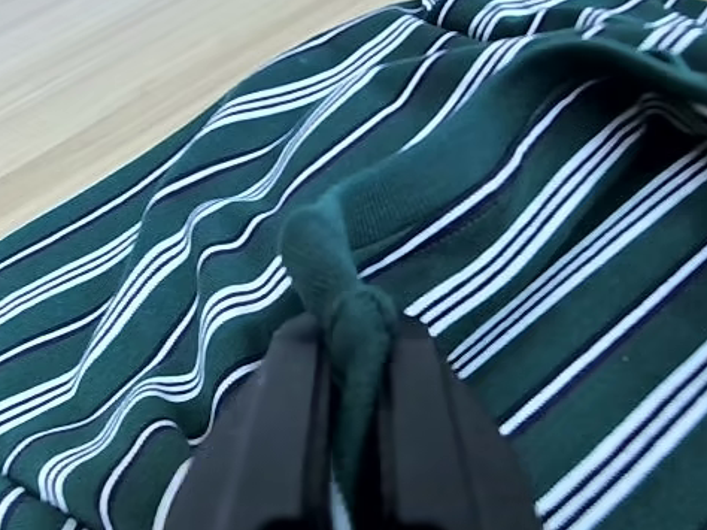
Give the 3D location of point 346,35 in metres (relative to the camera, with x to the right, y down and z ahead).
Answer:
(-0.003, -0.097, 0.192)

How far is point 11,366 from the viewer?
0.128 metres

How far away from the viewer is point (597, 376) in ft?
0.320

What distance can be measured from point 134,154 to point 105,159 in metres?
0.015

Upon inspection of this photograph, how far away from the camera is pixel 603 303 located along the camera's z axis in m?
0.106

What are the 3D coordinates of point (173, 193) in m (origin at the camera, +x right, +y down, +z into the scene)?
(-0.061, -0.024, 0.152)

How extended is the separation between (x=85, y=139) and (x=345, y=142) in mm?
149

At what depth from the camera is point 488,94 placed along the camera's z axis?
0.393 feet

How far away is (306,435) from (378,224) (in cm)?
5.2

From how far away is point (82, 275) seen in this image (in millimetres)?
146

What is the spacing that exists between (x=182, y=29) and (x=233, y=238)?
20.9 cm

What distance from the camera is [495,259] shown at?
10.9 cm

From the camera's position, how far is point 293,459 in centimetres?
6.0

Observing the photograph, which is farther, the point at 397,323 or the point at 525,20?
the point at 525,20

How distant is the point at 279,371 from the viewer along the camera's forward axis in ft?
0.242

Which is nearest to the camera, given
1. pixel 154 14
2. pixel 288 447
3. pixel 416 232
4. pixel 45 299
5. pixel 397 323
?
pixel 288 447

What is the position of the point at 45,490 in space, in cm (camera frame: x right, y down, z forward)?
(-6.7, 4.9, 9.6)

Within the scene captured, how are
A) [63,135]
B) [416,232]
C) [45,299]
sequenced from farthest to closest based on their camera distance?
[63,135], [45,299], [416,232]

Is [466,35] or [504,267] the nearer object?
[504,267]

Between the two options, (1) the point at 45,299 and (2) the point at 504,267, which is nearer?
(2) the point at 504,267

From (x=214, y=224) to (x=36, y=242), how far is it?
0.237ft

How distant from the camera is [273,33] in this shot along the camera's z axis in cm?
25.1

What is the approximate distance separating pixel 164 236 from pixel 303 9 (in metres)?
0.184
